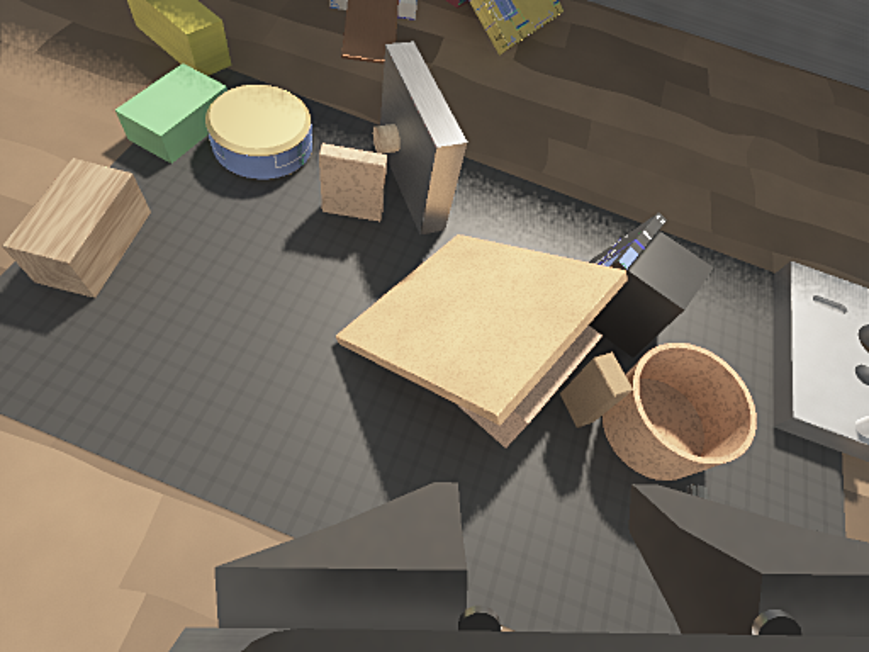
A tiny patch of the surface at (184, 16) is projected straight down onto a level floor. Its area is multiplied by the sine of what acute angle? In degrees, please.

89°

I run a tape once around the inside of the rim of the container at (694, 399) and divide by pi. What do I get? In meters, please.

0.077 m

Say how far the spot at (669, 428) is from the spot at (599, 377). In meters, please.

0.093 m

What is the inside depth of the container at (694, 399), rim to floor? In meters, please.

0.049 m

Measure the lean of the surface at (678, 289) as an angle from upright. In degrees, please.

90°

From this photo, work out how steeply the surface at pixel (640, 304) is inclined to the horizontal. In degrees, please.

90°

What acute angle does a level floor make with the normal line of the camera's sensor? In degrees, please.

60°

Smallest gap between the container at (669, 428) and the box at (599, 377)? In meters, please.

0.004 m

